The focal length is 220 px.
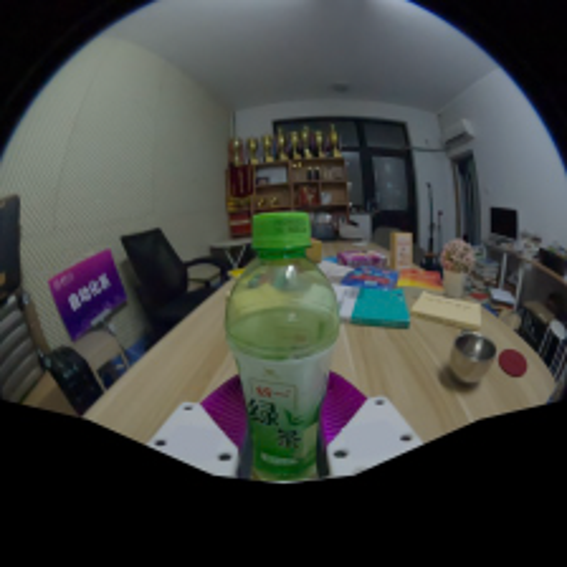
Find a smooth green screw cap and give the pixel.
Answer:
(279, 231)

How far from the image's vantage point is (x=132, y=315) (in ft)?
4.66

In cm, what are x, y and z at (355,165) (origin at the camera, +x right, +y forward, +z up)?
(112.4, 304.0, 185.2)

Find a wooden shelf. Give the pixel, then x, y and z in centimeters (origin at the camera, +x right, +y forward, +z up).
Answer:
(292, 183), at (10.9, 301.6, 144.5)

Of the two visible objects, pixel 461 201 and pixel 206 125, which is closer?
pixel 206 125

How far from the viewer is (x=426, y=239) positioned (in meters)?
3.18

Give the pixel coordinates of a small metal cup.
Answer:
(472,360)

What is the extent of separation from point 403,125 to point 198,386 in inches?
168.42

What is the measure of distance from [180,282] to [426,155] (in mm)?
4055

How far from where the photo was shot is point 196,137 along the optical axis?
2.07 m

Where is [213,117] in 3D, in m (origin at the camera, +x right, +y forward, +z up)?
(-1.008, 2.353, 2.335)

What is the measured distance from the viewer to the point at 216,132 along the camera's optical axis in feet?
8.27

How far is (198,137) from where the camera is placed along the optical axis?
2122mm

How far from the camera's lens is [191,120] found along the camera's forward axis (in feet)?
6.12

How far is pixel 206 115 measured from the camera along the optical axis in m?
2.14

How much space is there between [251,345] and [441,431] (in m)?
0.24

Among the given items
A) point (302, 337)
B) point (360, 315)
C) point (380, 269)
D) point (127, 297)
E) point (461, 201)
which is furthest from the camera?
point (461, 201)

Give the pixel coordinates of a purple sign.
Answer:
[92,292]

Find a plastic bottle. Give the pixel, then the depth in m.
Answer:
(279, 355), 0.093 m

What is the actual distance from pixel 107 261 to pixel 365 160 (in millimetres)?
3607

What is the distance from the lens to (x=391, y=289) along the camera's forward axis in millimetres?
555

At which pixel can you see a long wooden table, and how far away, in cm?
(178, 368), 31.8 cm

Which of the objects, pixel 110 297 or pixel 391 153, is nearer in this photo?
pixel 110 297
